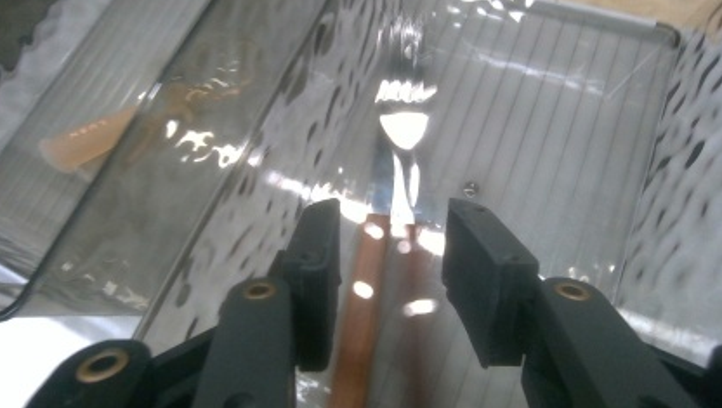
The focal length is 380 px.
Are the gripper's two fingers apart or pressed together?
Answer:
The two fingers are apart, with a gap between them.
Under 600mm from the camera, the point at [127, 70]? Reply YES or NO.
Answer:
YES
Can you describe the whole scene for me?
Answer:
A dark two-fingered gripper reaches over a shiny bin with a ribbed bottom and dimpled sides, where a metal fork with a brown handle lies. To the left is another bin with an orange-brown object in it. Bright light makes strong reflections on the surfaces.
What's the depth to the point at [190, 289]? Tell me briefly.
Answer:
The distance from the camera to the point at [190, 289] is 125mm.
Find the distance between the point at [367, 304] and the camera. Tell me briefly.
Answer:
Measured from the camera, the point at [367, 304] is 176mm away.
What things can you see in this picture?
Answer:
There is a fork with a brown handle, a shiny bin with a ribbed bottom, part of another bin holding something orange-brown, and two dark gripper fingers.
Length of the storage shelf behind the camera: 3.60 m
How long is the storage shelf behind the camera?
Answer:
3.60 m
